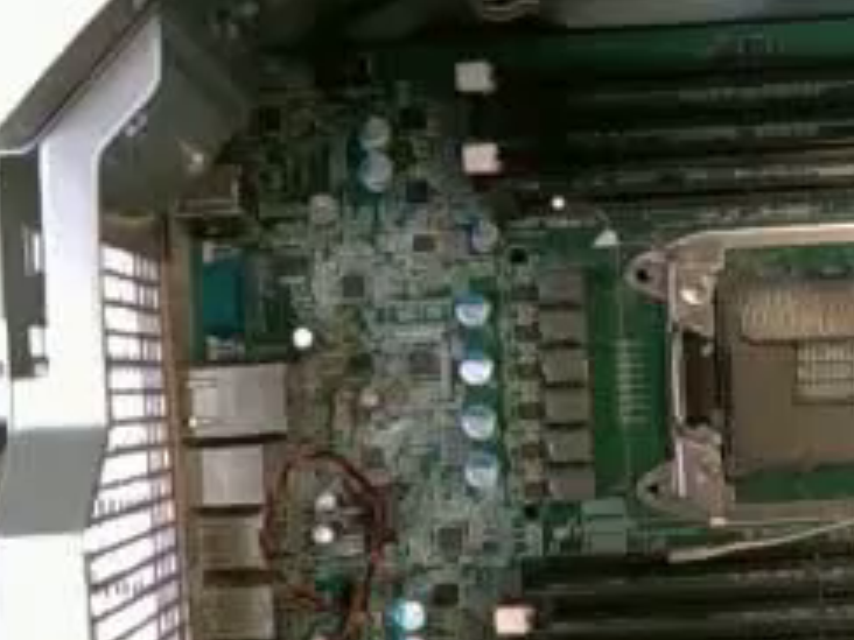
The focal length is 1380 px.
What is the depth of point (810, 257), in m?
0.353
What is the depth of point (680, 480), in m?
0.353
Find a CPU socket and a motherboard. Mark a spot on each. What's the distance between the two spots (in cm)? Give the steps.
CPU socket: at (838, 347), depth ≈ 35.2 cm
Motherboard: at (729, 424), depth ≈ 35.3 cm
Gap across the image ≈ 3.4 cm
Depth gap = 35.3 − 35.2 = 0.1 cm
Total distance = √(gap across the image² + depth gap²) = √(3.4² + 0.1²) = 3.4 cm
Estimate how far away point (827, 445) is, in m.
0.353
